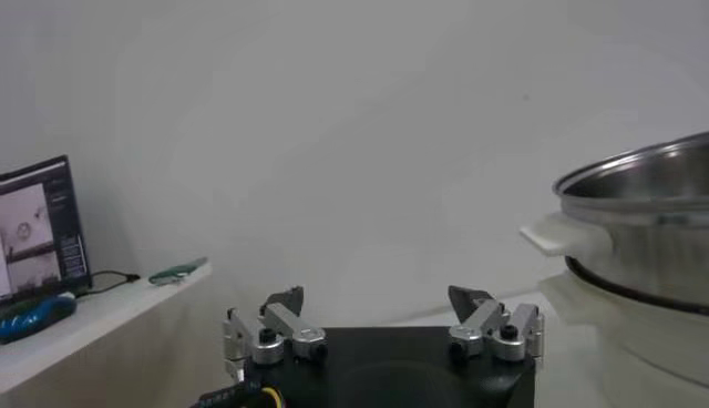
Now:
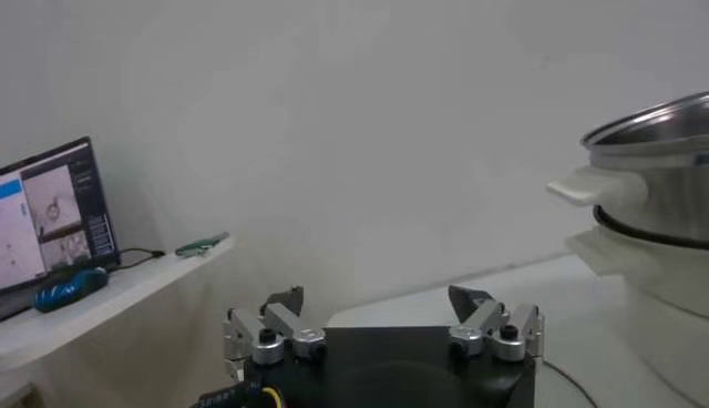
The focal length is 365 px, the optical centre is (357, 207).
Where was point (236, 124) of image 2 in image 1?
[219, 148]
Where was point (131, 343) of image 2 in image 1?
[99, 368]
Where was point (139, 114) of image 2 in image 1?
[120, 134]
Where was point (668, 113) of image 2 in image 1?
[634, 161]
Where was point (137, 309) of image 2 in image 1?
[108, 333]
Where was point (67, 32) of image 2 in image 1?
[50, 50]
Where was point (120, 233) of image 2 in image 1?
[93, 255]
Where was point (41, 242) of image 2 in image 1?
[9, 262]
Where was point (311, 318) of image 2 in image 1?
hidden
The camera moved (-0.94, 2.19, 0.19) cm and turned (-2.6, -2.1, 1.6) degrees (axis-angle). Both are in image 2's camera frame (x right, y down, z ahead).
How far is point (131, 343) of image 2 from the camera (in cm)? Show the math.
Match in image 1: (99, 368)
Lens distortion: small
With the camera's turn undone = (99, 368) rotated by (2.6, 2.1, -1.6) degrees = (127, 352)
Shift in y = 352 − 343 = 9 px, too small to triangulate
Estimated depth ≈ 83.3 cm
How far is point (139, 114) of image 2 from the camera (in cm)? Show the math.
Match in image 1: (120, 134)
Lens distortion: small
With the camera's turn undone = (120, 134) rotated by (2.6, 2.1, -1.6) degrees = (134, 125)
Shift in y = 125 − 114 = 11 px
Pixels from centre = 125 − 207 = -82 px
Depth = (focal length × move down − pixels from centre × move ahead) ÷ shift = (365 × 2.19 − (-82) × 0.19) ÷ 11 = (799.35 − (-15.58)) ÷ 11 = 814.93 ÷ 11 = 74.1 cm
